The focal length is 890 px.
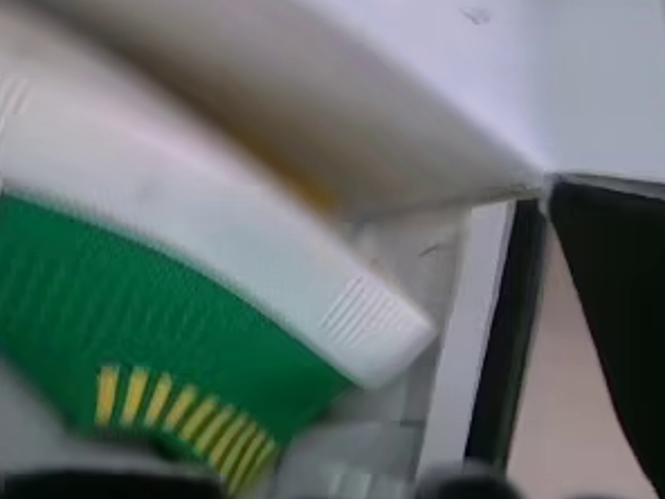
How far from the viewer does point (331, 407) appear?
0.17 metres

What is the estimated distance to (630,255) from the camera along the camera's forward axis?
3.55 inches

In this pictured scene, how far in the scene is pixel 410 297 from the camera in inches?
6.82

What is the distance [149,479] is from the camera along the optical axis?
0.06 meters

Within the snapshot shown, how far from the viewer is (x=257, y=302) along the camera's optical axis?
0.16 metres

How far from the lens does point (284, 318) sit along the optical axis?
0.532ft

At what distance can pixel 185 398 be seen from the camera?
16.8 centimetres

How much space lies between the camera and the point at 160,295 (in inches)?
5.97

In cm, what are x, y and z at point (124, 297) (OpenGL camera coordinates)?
(-3.5, -0.8, -15.0)

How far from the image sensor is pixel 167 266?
0.15 meters
